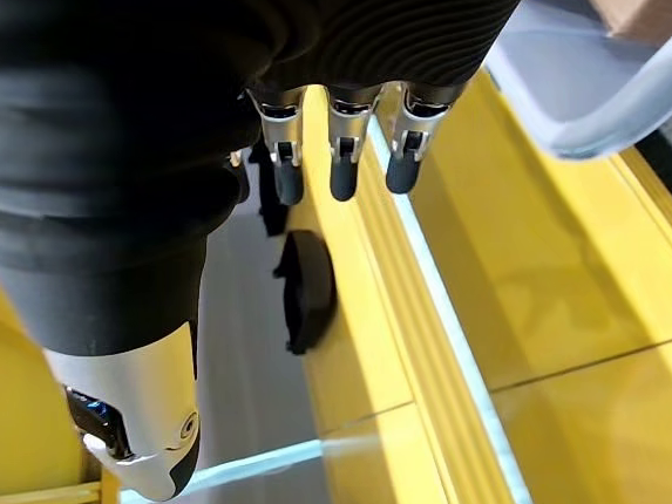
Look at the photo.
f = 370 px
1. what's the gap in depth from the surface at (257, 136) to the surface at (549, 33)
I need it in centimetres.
22.5 cm
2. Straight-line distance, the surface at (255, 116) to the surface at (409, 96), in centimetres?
6.5 cm
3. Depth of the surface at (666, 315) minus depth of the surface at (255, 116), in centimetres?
34.6 cm
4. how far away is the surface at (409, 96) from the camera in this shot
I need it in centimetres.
11.4 cm
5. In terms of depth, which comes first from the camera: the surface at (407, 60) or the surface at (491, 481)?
the surface at (407, 60)
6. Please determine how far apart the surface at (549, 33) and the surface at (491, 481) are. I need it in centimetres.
32.5 cm
